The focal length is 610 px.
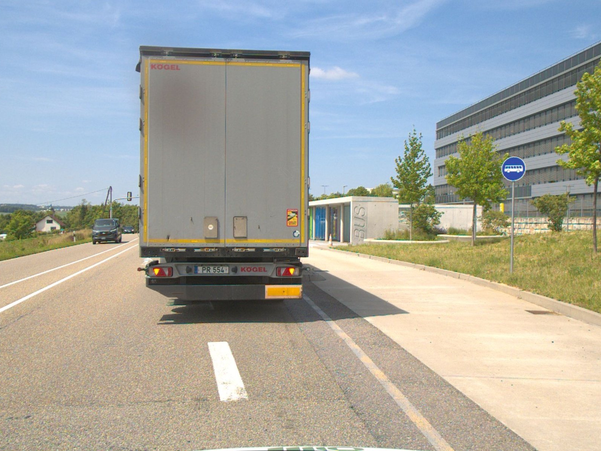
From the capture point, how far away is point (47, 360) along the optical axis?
22.1 feet

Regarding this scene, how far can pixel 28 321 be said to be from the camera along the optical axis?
928 centimetres

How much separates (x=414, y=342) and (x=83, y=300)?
694cm

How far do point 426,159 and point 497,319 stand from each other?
25.0 m

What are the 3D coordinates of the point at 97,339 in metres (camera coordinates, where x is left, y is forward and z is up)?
(2.67, 7.89, -1.43)

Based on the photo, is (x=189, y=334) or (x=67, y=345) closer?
(x=67, y=345)

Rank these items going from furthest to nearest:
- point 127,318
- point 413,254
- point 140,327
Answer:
point 413,254 > point 127,318 > point 140,327

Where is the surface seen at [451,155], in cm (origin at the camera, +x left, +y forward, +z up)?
(-662, 2679, 294)

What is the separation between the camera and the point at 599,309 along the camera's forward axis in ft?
32.4

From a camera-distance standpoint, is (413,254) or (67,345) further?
(413,254)

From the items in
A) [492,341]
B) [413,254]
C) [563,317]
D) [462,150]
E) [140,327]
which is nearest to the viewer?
[492,341]

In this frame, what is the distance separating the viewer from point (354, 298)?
40.6 ft

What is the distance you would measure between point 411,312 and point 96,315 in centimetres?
533

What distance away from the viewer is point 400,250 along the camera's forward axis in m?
27.4

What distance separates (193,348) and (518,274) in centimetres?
1018

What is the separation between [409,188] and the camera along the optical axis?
34731 millimetres

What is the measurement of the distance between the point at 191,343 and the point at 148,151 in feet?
9.18

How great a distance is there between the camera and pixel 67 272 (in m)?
19.1

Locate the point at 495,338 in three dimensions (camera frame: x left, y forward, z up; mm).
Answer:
(-2609, 8209, -1440)

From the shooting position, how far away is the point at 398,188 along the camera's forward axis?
112 ft

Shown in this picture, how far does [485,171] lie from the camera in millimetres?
25691

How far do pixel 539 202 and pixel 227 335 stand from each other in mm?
31784

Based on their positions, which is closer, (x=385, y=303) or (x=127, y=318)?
(x=127, y=318)
